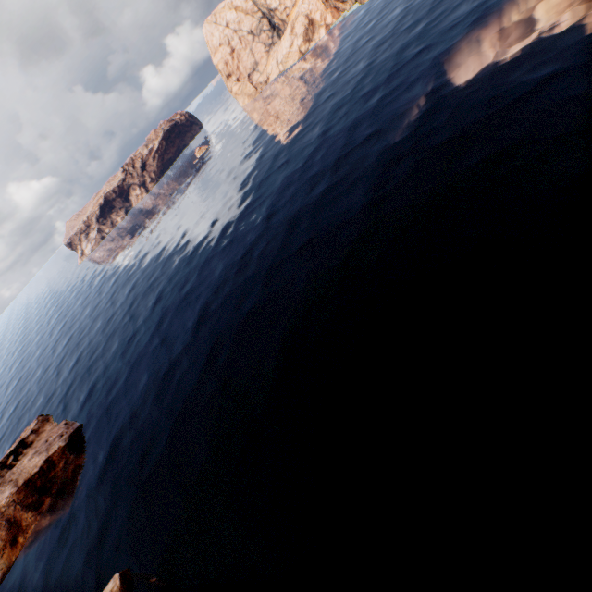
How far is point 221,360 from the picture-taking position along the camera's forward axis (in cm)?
3431

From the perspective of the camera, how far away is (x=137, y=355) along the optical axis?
161ft

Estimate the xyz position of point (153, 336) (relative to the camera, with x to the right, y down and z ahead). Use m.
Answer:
(-23.91, 6.73, 49.53)

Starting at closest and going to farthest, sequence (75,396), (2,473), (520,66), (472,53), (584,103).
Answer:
(584,103)
(520,66)
(472,53)
(2,473)
(75,396)

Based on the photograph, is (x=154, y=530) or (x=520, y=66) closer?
(x=154, y=530)

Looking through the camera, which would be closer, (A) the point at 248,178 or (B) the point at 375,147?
(B) the point at 375,147

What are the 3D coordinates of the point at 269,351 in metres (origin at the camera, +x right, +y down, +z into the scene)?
(-2.68, 5.69, 30.11)

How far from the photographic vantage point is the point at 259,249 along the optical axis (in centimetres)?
4384

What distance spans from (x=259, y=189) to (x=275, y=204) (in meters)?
10.9

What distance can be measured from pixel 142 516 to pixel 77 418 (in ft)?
101

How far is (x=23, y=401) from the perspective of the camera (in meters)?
75.2

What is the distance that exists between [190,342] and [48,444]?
2890 centimetres

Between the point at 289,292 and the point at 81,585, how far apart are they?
34293 mm

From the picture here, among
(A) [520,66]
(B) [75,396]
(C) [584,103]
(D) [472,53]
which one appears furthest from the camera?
(B) [75,396]

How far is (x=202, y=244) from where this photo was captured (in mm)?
59906

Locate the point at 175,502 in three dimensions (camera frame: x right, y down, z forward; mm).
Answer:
(-10871, 18618, 26656)

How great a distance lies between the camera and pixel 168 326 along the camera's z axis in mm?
48094

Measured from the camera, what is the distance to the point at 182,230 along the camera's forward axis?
243 feet

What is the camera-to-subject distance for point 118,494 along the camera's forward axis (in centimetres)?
3203

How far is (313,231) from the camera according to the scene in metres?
37.7

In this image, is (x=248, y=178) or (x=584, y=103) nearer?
(x=584, y=103)

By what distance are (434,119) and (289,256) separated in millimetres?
23629

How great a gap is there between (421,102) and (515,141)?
18.0 m
